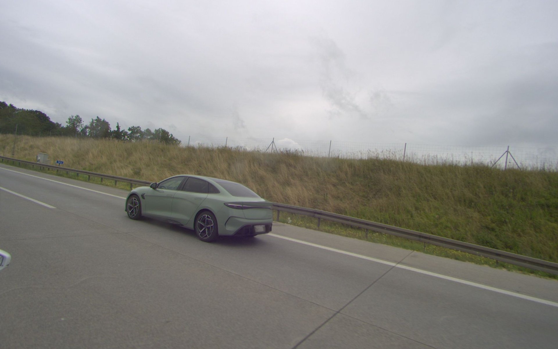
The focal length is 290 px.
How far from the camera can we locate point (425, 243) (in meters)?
10.1

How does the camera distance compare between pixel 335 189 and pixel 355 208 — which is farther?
pixel 335 189

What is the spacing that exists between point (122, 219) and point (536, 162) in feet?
61.2

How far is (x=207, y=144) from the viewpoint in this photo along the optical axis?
2699cm

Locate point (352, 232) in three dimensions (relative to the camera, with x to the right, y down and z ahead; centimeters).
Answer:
(295, 195, 1167)

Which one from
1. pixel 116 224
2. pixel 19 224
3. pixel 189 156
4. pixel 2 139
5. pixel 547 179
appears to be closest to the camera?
pixel 19 224

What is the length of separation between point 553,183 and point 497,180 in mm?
2130

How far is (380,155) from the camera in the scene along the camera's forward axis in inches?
718

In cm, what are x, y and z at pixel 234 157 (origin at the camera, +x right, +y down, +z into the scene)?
(-381, -197, 2399)

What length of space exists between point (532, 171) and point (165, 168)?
999 inches

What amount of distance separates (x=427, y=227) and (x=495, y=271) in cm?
508

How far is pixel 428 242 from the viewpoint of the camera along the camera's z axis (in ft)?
31.5

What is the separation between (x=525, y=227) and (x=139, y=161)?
2926 cm

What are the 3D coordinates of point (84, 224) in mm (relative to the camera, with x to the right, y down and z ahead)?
(-4541, 937, 6641)

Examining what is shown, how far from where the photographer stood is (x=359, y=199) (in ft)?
51.1

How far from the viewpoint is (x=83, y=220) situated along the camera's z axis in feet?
23.2

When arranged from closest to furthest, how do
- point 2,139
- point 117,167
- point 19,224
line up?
point 19,224 → point 117,167 → point 2,139

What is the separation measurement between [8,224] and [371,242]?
961 centimetres

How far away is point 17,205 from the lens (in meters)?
7.92

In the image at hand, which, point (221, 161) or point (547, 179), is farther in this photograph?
point (221, 161)

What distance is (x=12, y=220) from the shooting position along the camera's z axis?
607 cm

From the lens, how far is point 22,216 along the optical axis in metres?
6.65

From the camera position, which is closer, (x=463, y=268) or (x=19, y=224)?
(x=19, y=224)
